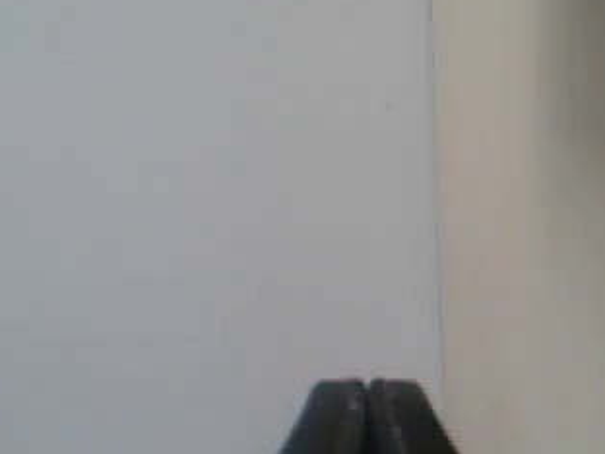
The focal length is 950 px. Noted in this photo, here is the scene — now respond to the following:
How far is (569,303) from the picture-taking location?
483 millimetres

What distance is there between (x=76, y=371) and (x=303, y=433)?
0.599 meters

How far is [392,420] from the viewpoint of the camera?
103 millimetres

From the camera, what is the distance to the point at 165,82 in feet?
2.117

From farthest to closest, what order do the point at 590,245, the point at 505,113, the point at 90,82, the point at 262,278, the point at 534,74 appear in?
the point at 262,278 > the point at 90,82 > the point at 505,113 > the point at 534,74 > the point at 590,245

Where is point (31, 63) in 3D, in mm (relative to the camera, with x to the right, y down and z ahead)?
(-173, -106, 626)

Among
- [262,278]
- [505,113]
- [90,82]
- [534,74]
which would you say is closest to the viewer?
[534,74]

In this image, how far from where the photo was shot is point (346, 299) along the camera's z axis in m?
0.705

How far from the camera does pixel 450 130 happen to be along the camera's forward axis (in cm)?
64.9

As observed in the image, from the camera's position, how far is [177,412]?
0.696 metres

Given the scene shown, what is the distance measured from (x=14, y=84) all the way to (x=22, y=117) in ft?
0.071

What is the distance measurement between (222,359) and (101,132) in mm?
182

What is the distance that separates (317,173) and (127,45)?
0.512ft

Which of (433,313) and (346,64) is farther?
(433,313)

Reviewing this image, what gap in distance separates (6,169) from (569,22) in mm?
375

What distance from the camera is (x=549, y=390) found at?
521 millimetres

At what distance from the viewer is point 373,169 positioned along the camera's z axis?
2.255 ft

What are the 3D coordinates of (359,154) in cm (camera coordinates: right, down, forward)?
(4.1, -5.2, 68.3)

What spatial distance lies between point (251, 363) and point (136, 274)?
0.106 meters

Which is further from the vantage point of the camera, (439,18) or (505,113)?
(439,18)

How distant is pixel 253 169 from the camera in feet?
2.198

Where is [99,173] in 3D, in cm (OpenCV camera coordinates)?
(-13.5, -3.6, 64.9)

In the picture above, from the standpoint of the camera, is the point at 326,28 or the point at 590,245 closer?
the point at 590,245
